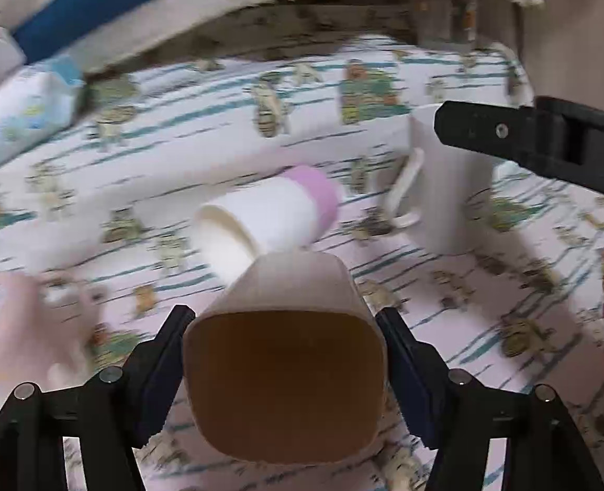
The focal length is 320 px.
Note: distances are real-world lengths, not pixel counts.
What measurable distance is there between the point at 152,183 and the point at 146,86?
0.420 ft

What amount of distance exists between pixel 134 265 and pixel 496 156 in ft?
0.99

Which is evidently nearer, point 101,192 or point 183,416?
point 183,416

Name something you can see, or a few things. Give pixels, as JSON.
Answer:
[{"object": "pink cup", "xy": [7, 328]}, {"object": "beige cup", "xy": [284, 375]}]

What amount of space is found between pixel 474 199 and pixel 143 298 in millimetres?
287

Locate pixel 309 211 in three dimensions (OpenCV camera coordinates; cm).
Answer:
(0.6, -2.6, 24.4)

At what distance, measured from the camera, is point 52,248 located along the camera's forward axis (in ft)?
0.72

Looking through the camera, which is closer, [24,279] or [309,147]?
[24,279]

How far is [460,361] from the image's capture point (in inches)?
6.97

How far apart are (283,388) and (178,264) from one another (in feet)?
0.75

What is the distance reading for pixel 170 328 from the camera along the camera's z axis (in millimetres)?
94

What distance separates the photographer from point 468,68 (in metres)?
0.32

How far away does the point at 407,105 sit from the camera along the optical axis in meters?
0.30

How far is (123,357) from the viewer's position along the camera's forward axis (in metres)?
0.20

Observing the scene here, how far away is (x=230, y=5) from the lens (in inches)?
8.83

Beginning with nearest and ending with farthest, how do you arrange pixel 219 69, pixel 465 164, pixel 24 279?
pixel 24 279 < pixel 465 164 < pixel 219 69

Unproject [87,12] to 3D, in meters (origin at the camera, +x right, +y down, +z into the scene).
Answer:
(-0.200, -0.218, 0.191)

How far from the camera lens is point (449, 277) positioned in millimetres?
237
